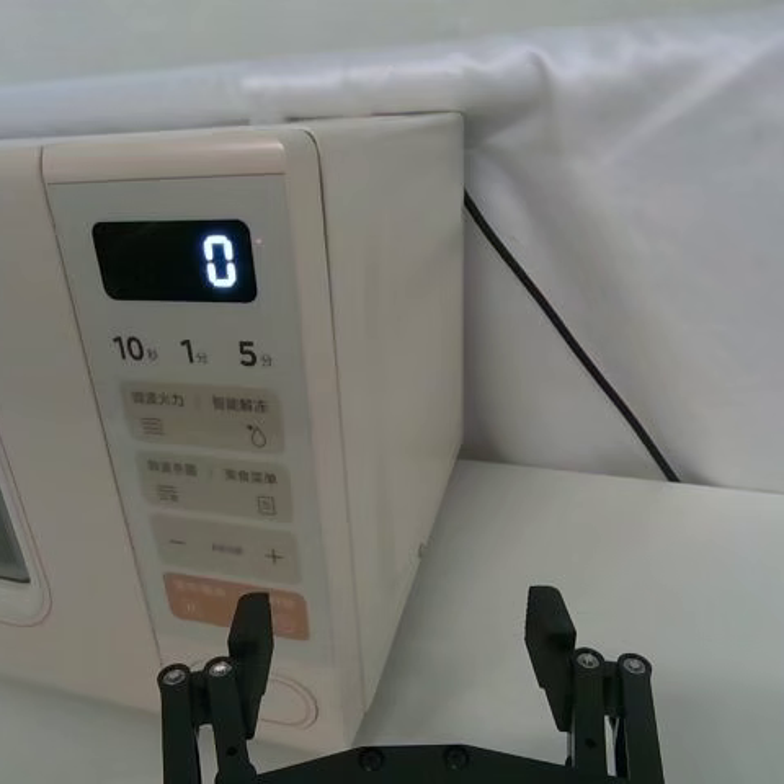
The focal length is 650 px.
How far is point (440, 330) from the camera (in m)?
0.380
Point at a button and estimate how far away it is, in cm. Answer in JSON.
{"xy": [240, 551], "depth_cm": 23.1}
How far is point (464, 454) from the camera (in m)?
0.534
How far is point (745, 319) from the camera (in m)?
0.407
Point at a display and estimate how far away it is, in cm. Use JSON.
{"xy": [152, 260], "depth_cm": 19.2}
